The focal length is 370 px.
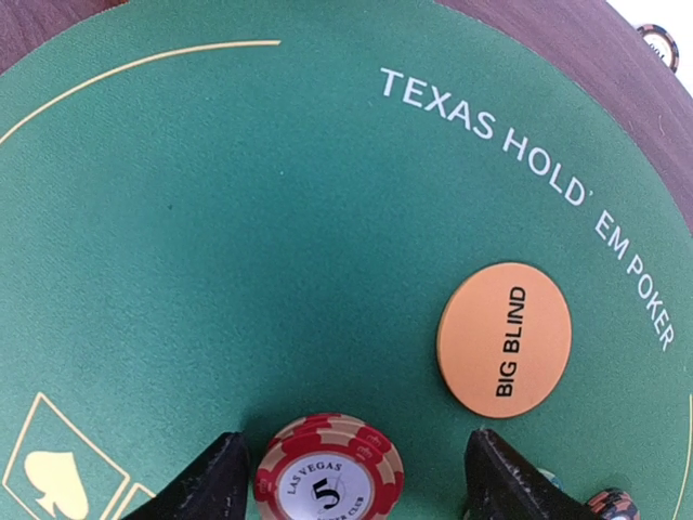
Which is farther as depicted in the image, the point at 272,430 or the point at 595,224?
the point at 595,224

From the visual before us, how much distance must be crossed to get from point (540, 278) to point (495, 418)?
0.157 ft

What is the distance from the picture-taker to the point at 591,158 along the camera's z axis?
12.0 cm

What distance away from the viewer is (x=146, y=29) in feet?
0.341

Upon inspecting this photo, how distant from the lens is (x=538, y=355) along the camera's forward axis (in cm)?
10.6

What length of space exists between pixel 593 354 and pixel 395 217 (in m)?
0.090

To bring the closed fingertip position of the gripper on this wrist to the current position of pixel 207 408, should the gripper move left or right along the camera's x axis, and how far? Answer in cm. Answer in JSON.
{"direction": "left", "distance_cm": 4.3}

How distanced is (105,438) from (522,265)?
0.145m

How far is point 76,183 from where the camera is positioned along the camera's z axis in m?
0.096

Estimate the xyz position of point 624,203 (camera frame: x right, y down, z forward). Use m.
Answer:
(0.111, -0.022, 0.121)

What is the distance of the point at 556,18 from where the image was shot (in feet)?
0.430

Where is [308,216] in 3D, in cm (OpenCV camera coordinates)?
(-1.3, -1.2, 10.4)

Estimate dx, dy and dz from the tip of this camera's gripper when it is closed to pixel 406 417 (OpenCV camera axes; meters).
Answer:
(0.015, -0.007, 0.009)

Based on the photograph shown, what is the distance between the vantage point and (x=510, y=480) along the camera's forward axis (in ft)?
0.221

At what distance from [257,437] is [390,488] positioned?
1.61 inches

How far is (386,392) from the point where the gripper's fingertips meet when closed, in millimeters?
20

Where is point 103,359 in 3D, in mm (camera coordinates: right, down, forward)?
(-76, 31, 92)

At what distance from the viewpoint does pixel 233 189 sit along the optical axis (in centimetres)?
10.2

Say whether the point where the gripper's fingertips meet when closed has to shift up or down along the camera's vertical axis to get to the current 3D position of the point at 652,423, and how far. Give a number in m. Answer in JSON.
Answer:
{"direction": "down", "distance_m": 0.019}

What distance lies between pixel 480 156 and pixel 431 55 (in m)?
0.041

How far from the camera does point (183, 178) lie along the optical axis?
3.97 inches

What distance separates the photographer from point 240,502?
0.290 feet

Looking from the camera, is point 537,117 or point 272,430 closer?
point 272,430

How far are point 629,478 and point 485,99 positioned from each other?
0.172 metres
